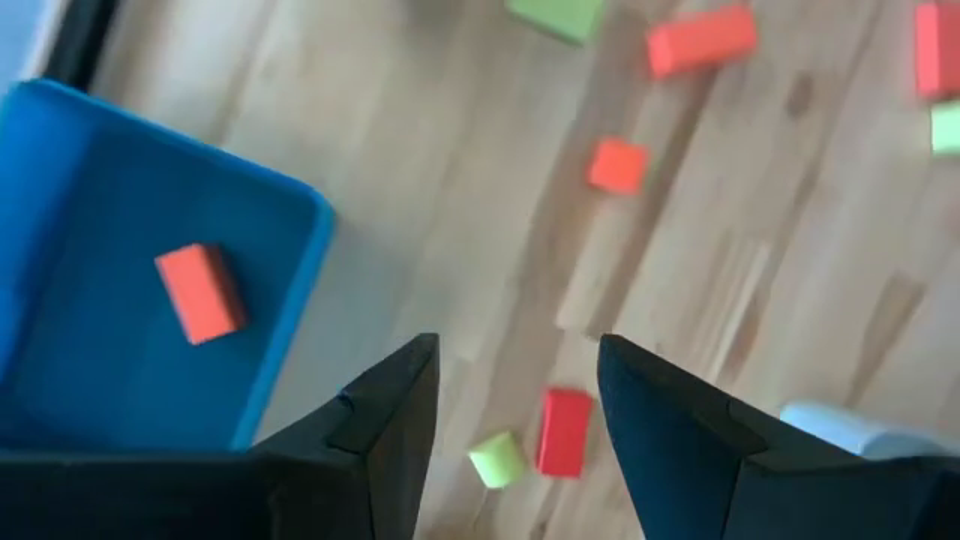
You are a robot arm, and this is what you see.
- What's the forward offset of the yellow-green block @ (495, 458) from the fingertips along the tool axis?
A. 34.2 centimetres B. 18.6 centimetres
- B. 18.6 centimetres
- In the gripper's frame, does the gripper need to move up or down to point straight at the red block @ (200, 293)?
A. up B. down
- B. down
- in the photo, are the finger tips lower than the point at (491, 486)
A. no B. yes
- A. no
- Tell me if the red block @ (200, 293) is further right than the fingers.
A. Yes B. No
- B. No
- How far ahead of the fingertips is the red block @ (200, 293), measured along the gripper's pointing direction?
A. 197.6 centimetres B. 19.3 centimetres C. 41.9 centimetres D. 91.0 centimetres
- B. 19.3 centimetres
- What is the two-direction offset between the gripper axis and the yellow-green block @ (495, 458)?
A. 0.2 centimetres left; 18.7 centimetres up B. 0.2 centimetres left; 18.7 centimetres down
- B. 0.2 centimetres left; 18.7 centimetres down
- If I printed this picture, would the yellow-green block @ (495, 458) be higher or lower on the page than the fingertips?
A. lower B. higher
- A. lower
